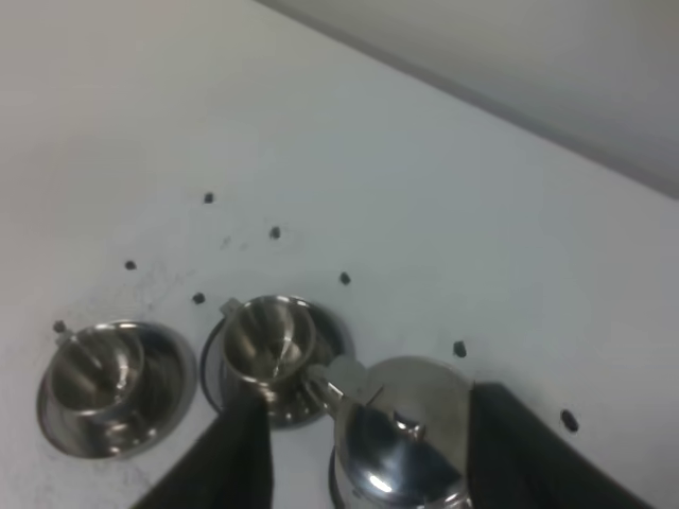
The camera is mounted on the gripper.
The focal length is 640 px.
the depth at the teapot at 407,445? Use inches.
approximately 11.3 in
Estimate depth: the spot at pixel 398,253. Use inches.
approximately 18.3 in
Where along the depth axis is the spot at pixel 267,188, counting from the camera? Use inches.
approximately 20.1 in
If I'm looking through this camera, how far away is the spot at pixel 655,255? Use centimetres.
approximately 44.9 cm
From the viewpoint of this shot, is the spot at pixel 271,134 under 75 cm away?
yes
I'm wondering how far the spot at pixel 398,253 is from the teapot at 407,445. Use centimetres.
approximately 19.7 cm
